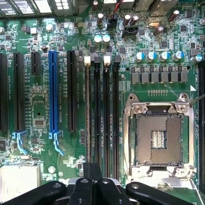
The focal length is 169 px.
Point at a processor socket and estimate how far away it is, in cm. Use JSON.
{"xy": [157, 138], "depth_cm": 18.7}
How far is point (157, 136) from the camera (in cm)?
18.7
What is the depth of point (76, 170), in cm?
19.5
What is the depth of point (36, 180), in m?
0.192
